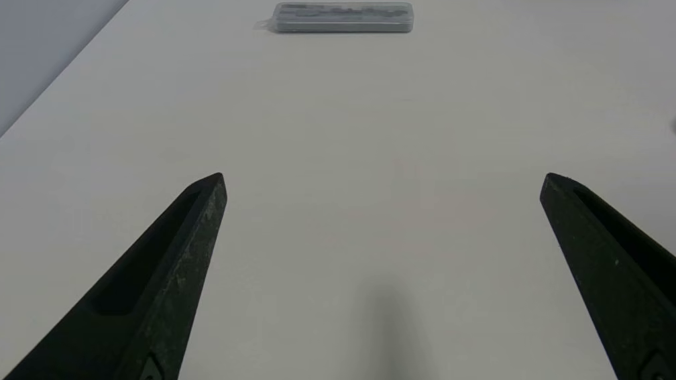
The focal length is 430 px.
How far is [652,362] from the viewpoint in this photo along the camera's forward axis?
0.254ft

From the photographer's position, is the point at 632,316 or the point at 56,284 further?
the point at 56,284

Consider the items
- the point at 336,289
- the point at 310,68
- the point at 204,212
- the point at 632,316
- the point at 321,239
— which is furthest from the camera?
the point at 310,68

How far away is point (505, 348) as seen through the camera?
178mm

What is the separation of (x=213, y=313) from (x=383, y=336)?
7.7 cm

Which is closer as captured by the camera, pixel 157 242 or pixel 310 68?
pixel 157 242

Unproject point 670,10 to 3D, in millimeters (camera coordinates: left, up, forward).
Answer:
(-321, 173, 408)

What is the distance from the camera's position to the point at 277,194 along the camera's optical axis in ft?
0.815

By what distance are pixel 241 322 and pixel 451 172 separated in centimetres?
14.5

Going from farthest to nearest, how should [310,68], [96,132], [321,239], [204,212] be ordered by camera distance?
[310,68], [96,132], [321,239], [204,212]

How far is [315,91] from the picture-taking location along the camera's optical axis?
325 millimetres

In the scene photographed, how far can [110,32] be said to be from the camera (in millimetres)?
409

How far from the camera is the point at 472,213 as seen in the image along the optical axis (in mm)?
232

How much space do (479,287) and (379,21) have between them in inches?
10.64

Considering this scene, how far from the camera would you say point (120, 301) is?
81 millimetres

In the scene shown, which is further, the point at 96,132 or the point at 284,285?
the point at 96,132

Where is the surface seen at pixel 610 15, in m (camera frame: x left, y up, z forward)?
(-0.259, 0.166, 0.403)

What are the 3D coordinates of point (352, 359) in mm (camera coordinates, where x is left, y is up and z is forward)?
(-6, -70, 177)

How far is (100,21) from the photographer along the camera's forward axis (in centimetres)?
41.9

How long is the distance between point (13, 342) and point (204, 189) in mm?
146

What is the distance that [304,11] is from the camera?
394mm

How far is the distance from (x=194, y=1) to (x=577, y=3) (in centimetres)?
39.1

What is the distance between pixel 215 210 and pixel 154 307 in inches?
1.67
